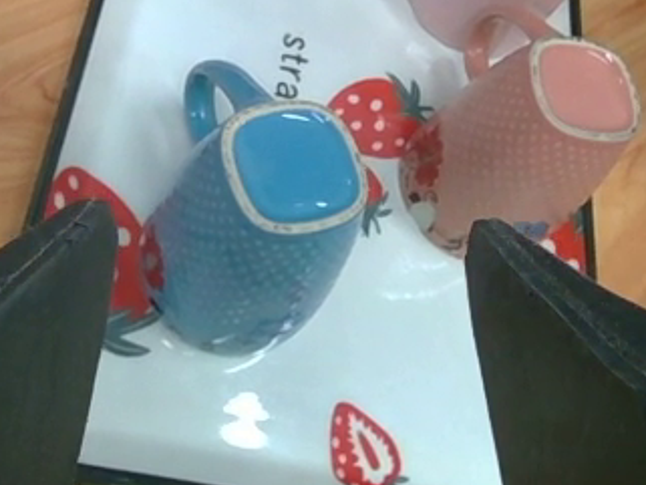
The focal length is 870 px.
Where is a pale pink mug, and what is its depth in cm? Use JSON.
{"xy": [512, 157], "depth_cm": 36.0}
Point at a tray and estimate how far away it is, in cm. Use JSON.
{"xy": [226, 431], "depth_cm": 35.4}
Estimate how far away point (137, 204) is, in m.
0.390
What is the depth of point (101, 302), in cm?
14.3
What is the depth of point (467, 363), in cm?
39.7
